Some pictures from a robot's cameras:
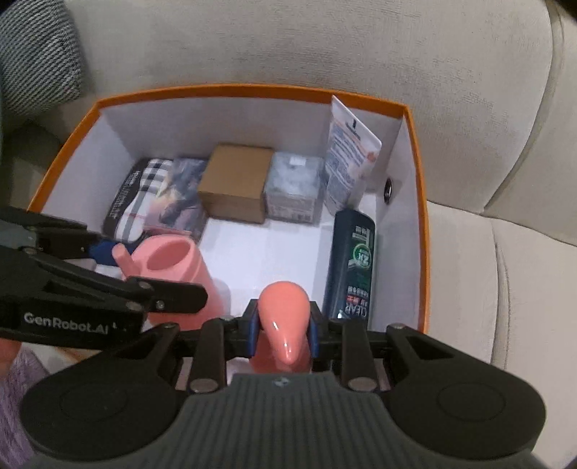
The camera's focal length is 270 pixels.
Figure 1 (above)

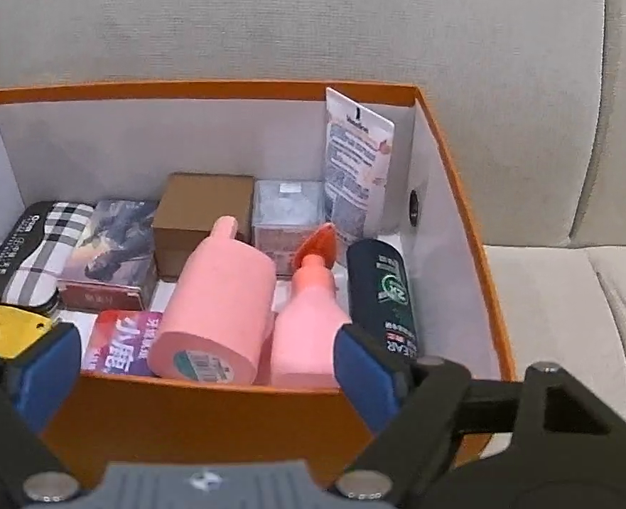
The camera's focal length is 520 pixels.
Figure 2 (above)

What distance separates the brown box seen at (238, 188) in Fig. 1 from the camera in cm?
Roughly 23.2 cm.

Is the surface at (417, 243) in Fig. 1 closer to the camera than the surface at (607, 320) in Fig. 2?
Yes.

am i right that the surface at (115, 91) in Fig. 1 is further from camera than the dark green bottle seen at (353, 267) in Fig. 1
Yes.

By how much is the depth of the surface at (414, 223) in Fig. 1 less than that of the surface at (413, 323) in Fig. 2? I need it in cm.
15.4 cm.

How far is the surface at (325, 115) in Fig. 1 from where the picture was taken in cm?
Roughly 20.3 cm.

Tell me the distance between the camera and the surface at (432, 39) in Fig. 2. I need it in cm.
Roughly 36.3 cm.

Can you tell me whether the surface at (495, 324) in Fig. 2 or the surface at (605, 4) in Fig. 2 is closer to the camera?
The surface at (495, 324) in Fig. 2.

